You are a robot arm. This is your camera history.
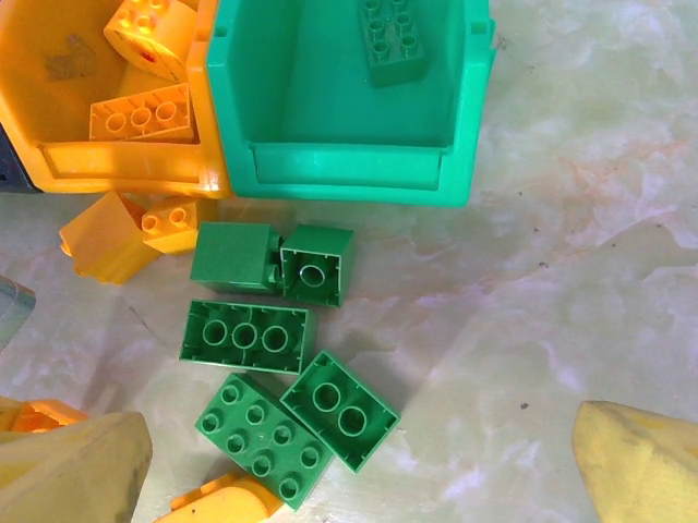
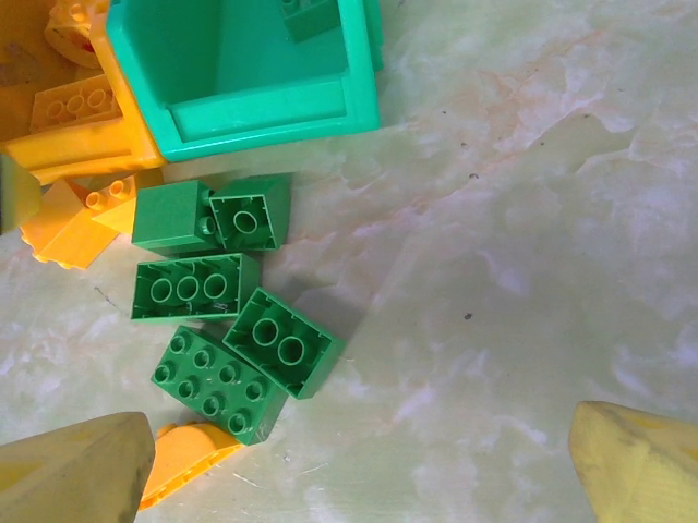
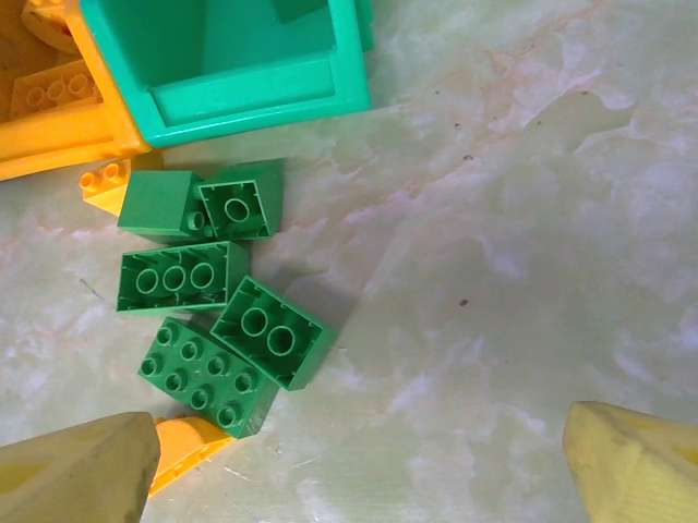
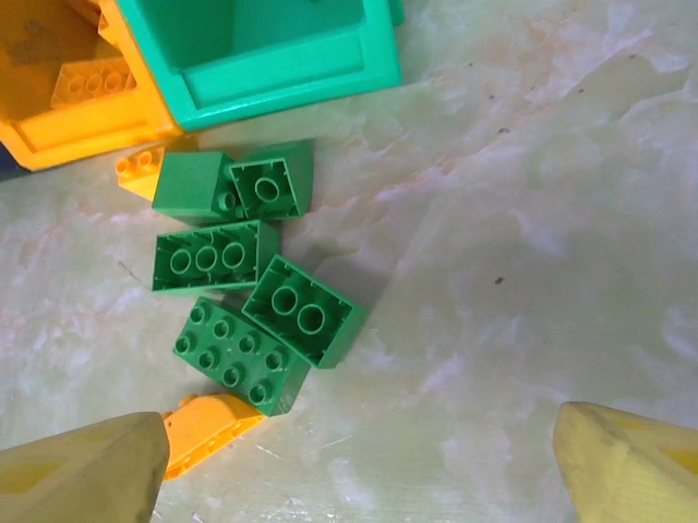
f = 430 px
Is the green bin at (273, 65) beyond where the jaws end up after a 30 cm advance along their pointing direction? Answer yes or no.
No.

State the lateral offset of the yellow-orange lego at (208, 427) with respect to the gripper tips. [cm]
6.4 left

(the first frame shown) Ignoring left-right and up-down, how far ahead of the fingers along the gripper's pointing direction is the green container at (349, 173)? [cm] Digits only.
13.9

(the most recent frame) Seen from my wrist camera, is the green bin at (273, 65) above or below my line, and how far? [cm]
7.3 up

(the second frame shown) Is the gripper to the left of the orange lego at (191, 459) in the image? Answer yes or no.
No.

